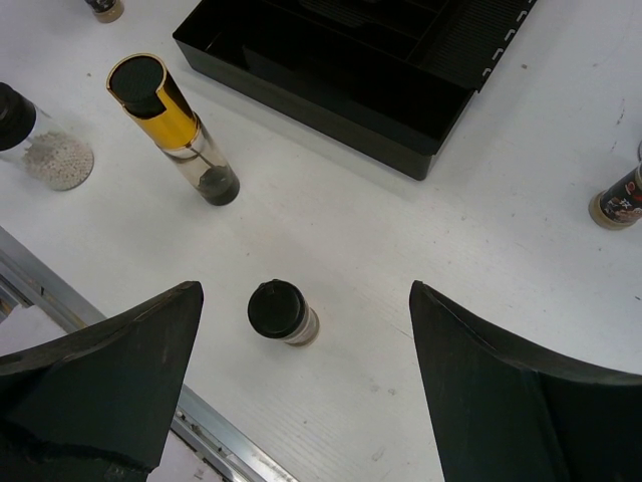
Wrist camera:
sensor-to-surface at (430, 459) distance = 326 millimeters
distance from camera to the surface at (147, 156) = 451 millimeters
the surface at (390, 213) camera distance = 397 millimeters
